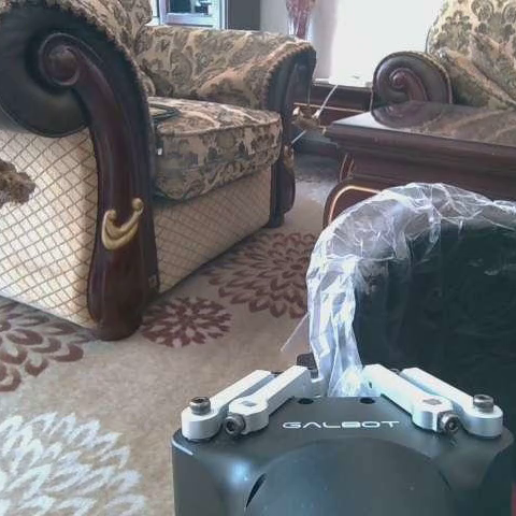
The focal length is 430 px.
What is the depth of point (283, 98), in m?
1.438
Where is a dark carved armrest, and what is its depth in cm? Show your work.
Pixel: (406, 75)
Endpoints: (374, 78), (447, 77)
Size in pixels = √((447 − 374)² + (78 − 77)²) = 73 px
Physical size ≈ 30.0 cm
Depth = focal length × physical size ÷ size in pixels = 430 × 30.0 ÷ 73 = 176.7 cm
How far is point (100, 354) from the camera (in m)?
0.920
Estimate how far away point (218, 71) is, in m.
1.405
